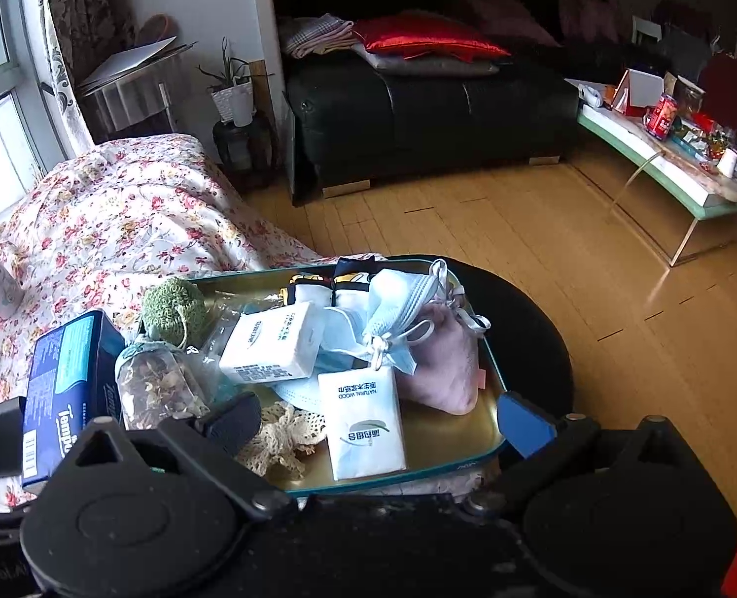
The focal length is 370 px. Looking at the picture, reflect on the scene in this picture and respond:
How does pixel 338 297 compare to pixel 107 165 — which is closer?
pixel 338 297

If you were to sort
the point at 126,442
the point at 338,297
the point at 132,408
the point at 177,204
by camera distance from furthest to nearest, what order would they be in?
the point at 177,204
the point at 338,297
the point at 132,408
the point at 126,442

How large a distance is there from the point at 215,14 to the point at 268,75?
30.2 centimetres

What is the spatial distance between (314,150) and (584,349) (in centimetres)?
86.2

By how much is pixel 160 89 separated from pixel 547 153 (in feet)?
4.27

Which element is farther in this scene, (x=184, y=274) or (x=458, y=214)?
(x=458, y=214)

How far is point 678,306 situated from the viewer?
762 mm

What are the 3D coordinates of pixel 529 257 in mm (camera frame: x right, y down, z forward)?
(427, -112, 911)

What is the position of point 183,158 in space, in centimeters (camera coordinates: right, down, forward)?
(-34.2, -25.8, 58.2)

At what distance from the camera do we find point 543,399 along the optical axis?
1.147ft

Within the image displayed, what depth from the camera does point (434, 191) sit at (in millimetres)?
1123

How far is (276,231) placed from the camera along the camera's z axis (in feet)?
2.07

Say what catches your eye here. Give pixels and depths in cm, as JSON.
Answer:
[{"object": "black leather sofa", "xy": [422, 114], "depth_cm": 94.7}, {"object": "red cushion", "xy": [422, 37], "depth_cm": 80.9}, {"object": "wooden floor", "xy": [521, 237], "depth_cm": 96.6}, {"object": "white pot", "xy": [235, 96], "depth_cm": 94.8}]

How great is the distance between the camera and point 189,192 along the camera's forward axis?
0.47m

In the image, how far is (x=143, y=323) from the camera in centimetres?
27.4

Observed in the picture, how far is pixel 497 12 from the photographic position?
1599mm

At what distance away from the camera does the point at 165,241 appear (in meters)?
0.42

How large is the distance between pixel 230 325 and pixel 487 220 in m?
0.90
